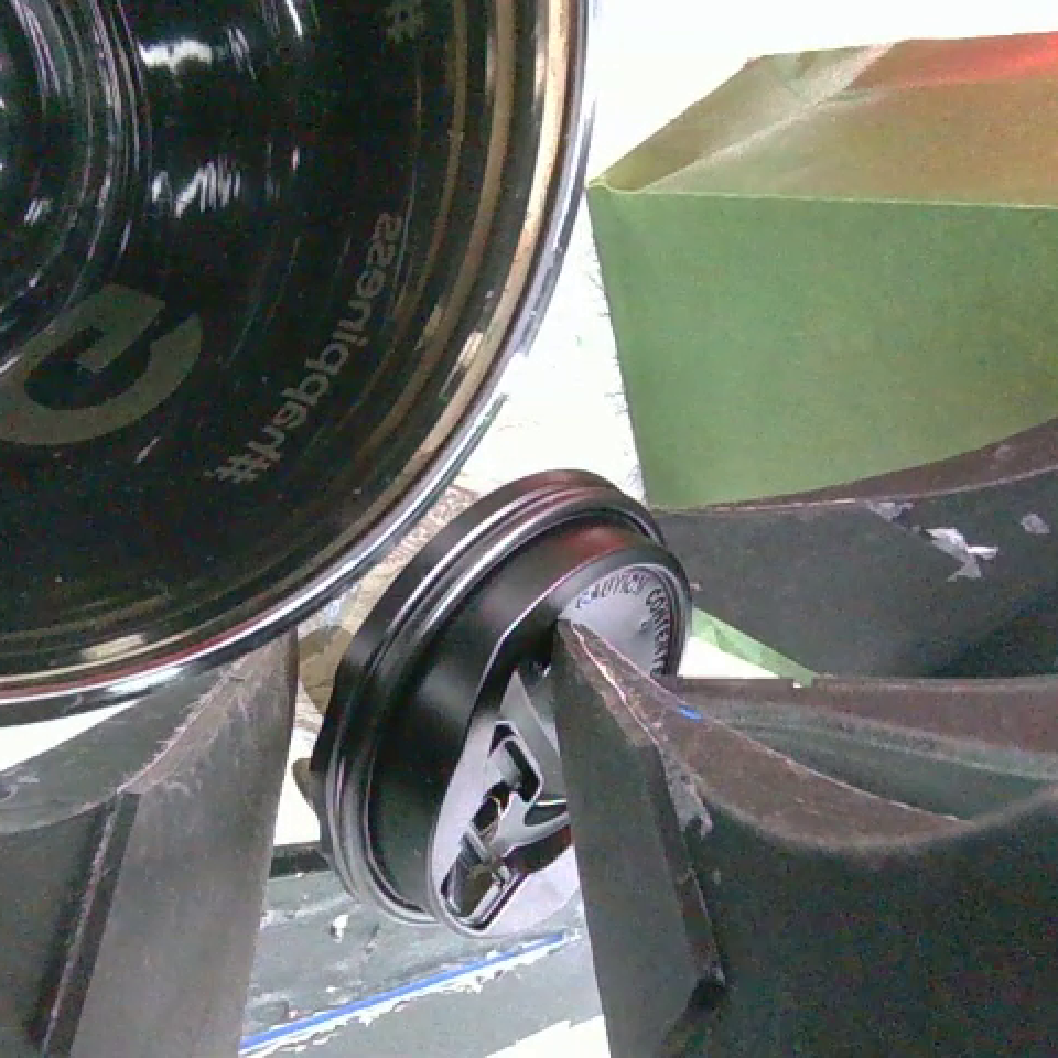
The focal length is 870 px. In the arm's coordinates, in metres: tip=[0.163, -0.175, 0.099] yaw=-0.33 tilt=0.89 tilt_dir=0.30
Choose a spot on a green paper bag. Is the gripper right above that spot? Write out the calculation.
Green paper bag: pixel (876, 258)
Where the gripper would land: (422, 641)
Offset right in the image ≈ 0.139 m
Offset up in the image ≈ 0.056 m
Image right, in the arm's axes = (cos(yaw), sin(yaw)) = (cos(-0.33), sin(-0.33)) = (0.946, -0.324)
Image up, in the arm's axes = (-sin(yaw), cos(yaw)) = (0.324, 0.946)
Move = offset right · image right + offset up · image up = 0.139 · (0.946, -0.324) + 0.056 · (0.324, 0.946) = (0.150, 0.008) m
Goal = tip + move = (0.163, -0.175) + (0.150, 0.008) = (0.313, -0.167) m
Length of the move = √(0.150² + 0.008²) = 0.150 m
Lined up (within 0.02 m)? 0.150 ≥ 0.02, so no
